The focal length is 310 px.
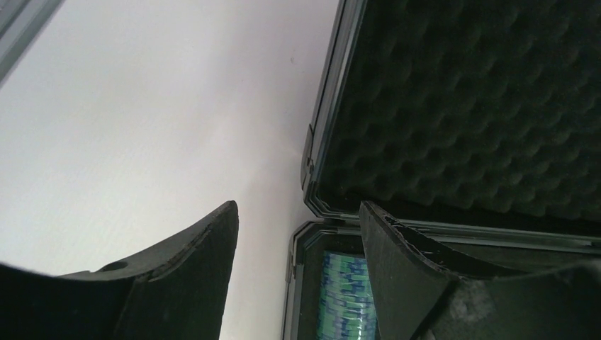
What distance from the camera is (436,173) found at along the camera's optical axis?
21.2cm

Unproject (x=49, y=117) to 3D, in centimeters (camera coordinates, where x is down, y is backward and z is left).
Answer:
(-4.1, -22.8, 19.1)

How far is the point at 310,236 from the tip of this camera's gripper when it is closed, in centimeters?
5.9

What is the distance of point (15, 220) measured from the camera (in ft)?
0.71

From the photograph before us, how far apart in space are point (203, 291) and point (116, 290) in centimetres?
4.7

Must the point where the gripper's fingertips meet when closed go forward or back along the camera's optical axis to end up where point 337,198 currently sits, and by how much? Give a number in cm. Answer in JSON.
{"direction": "forward", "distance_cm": 5.5}

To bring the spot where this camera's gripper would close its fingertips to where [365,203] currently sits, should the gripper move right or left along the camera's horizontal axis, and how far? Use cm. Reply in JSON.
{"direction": "right", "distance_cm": 3.0}

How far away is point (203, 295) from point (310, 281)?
11.5 centimetres

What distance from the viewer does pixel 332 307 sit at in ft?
0.62

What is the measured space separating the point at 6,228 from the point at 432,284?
284mm

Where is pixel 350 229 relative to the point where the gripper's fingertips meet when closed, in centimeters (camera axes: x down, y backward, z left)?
(2.2, -5.7, -3.4)

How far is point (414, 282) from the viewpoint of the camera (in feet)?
0.25

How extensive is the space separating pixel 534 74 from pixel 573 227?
13.9cm

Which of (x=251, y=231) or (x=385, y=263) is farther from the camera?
(x=251, y=231)

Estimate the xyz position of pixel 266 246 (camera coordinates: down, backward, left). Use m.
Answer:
(0.061, -0.246, 0.029)

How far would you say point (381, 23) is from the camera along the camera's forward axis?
0.514 feet

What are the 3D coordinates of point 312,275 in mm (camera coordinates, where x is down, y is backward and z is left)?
(69, -199, -7)

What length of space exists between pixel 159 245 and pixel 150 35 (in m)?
0.22

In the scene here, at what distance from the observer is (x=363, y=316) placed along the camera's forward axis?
0.615 feet

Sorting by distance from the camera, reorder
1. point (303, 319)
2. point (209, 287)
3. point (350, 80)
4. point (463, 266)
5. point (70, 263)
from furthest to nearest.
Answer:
point (70, 263), point (303, 319), point (350, 80), point (209, 287), point (463, 266)

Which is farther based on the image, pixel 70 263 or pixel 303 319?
pixel 70 263

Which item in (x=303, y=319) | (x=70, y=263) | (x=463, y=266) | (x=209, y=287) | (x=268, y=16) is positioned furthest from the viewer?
(x=268, y=16)

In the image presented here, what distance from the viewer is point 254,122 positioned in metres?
0.25

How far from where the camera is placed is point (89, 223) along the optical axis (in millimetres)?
226

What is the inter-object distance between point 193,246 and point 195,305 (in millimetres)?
17

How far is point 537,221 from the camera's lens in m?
0.23

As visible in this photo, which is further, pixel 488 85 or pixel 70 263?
pixel 70 263
